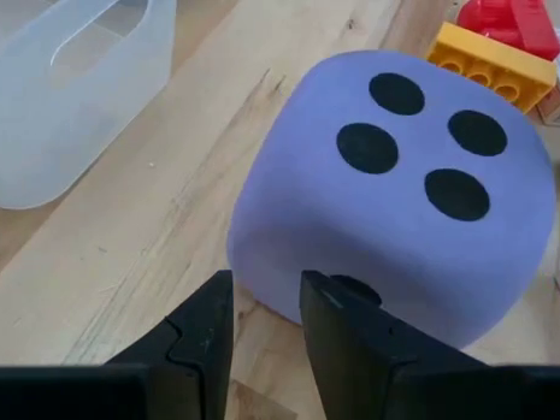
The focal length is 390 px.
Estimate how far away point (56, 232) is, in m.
0.171
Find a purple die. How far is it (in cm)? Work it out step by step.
Location: (398, 196)
Edges: (261, 149), (537, 266)
Size in the image = sqrt((537 - 261)**2 + (266 - 149)**2) = 300 px
True size ~ 7.7 cm
Distance = focal length * true size / size in the image = 390 * 7.7 / 300 = 10.0 cm
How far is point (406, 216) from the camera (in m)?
0.095
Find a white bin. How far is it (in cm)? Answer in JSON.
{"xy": [1, 86], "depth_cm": 11.4}
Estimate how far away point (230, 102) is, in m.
0.216
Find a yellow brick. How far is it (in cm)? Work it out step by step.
Location: (496, 65)
Edges: (437, 36), (548, 92)
Size in the image = sqrt((548 - 437)**2 + (92 - 36)**2) = 124 px
True size ~ 6.4 cm
Distance = focal length * true size / size in the image = 390 * 6.4 / 124 = 20.1 cm
